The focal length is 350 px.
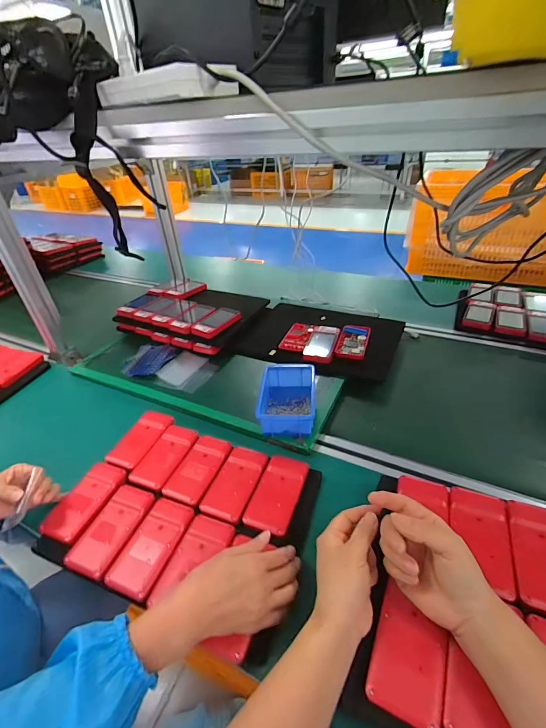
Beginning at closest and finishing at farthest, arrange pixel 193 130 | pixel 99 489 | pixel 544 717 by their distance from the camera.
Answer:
pixel 544 717 → pixel 193 130 → pixel 99 489

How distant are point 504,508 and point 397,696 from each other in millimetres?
243

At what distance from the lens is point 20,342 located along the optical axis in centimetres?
106.0

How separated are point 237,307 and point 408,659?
2.716 ft

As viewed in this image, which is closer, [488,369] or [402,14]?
[402,14]

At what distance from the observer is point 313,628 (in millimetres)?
320

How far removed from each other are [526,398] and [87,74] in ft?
3.00

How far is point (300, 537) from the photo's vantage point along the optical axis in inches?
18.31

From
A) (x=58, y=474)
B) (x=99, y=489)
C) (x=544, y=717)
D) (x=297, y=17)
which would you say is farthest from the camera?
(x=58, y=474)

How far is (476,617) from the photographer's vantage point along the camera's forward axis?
29.7 centimetres

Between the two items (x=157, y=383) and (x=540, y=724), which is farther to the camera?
(x=157, y=383)

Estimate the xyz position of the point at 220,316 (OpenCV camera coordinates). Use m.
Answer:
(-0.131, -0.119, 0.857)

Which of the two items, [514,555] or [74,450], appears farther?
[74,450]

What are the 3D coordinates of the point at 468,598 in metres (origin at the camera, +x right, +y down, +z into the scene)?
(0.171, 0.204, 0.302)

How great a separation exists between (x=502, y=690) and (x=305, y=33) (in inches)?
29.05

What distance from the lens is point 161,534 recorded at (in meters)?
0.47

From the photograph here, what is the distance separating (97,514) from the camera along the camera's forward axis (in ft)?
1.63

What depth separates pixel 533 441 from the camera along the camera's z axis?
2.383ft

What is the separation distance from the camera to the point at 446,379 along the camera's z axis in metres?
0.68

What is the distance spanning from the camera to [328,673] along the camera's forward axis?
0.999ft

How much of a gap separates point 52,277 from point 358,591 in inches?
64.61

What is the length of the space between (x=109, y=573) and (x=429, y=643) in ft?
1.22

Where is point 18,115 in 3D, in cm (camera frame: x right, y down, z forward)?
(-34.0, -33.1, 46.2)
